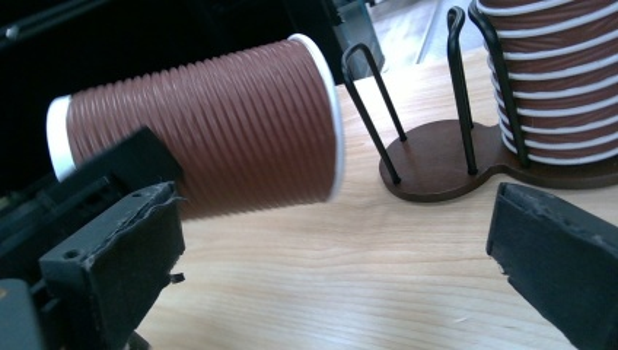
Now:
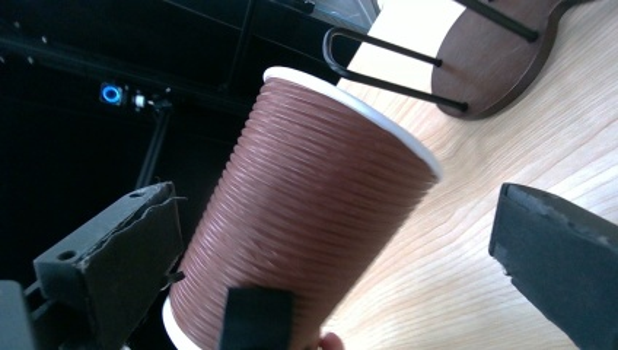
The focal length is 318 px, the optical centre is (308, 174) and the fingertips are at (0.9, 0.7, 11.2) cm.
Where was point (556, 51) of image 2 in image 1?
[477, 192]
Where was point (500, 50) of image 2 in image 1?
[448, 163]
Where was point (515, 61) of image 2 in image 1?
[450, 178]
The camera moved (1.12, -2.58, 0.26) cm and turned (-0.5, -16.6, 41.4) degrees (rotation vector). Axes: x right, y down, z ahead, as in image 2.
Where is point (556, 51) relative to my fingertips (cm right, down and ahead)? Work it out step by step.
In image 1: (477, 192)
Lens distortion: small
Without the rotation = (477, 192) rotated by (0.5, 16.6, -41.4) degrees = (571, 14)
Disparity in y = 14 − 51 = -37 px
Pixels from centre = 14 − 174 = -160 px
Depth = (focal length × move down − pixels from centre × move ahead) ÷ disparity = (318 × (-2.58) − (-160) × 0.26) ÷ (-37) = (-820.44 − (-41.6)) ÷ (-37) = -778.84 ÷ (-37) = 21.0 cm
Right of the camera ≈ 16.6 cm
Down from the camera ≈ -8.2 cm
Offset = (right, down, depth) − fingertips = (16.6, -8.2, 21.0) − (0.9, 0.7, 11.2) = (15.7, -8.9, 9.8) cm
Between the fingers? no
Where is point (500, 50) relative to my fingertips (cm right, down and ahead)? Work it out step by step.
In image 1: (448, 163)
Lens distortion: small
Without the rotation = (448, 163) rotated by (0.5, 16.6, -41.4) degrees = (514, 16)
Disparity in y = 16 − 50 = -34 px
Pixels from centre = 16 − 174 = -158 px
Depth = (focal length × move down − pixels from centre × move ahead) ÷ disparity = (318 × (-2.58) − (-158) × 0.26) ÷ (-34) = (-820.44 − (-41.08)) ÷ (-34) = -779.36 ÷ (-34) = 22.9 cm
Right of the camera ≈ 14.0 cm
Down from the camera ≈ -9.1 cm
Offset = (right, down, depth) − fingertips = (14.0, -9.1, 22.9) − (0.9, 0.7, 11.2) = (13.1, -9.8, 11.7) cm
Between the fingers? no
